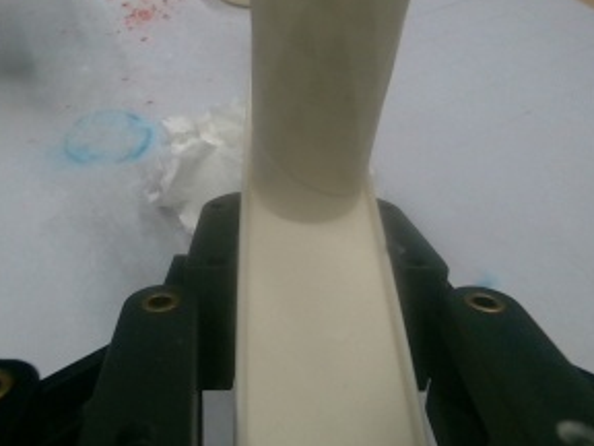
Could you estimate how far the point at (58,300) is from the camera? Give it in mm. about 186 mm
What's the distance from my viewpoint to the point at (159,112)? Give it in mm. about 261 mm
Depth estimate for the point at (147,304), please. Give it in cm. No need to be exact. about 7 cm
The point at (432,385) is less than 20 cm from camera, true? yes
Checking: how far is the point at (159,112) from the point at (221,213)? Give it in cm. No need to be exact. about 19 cm
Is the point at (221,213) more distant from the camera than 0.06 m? yes
